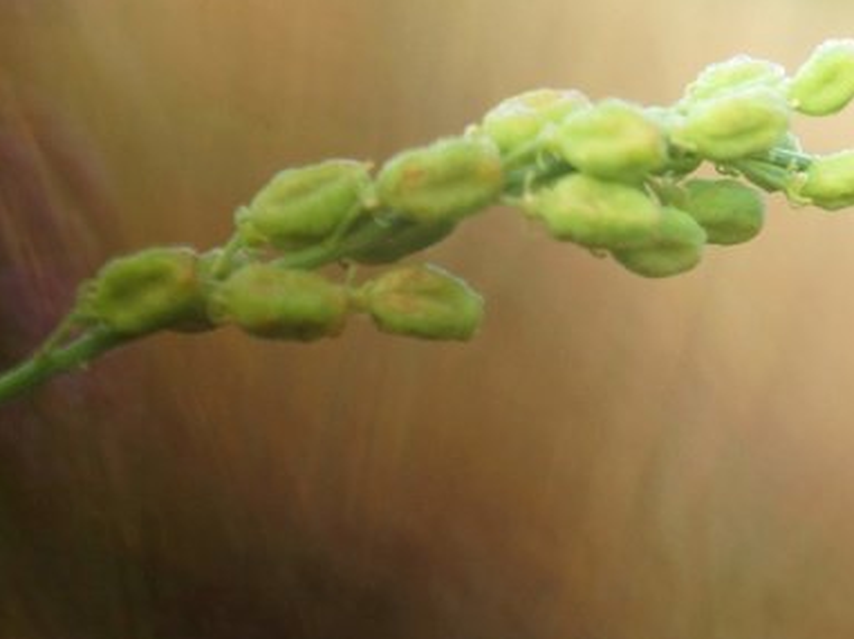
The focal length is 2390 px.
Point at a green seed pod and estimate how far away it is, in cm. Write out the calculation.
Pixel: (281, 303)
Edge pixels: (209, 297), (346, 310)
Apparent size = √((346 − 209)² + (310 − 297)²) = 138 px
Real size ≈ 1.1 cm
Depth = focal length × real size ÷ apparent size = 2390 × 1.1 ÷ 138 = 19.1 cm
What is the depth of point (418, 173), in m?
0.181
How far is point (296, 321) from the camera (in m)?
0.183
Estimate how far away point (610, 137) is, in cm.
18.4
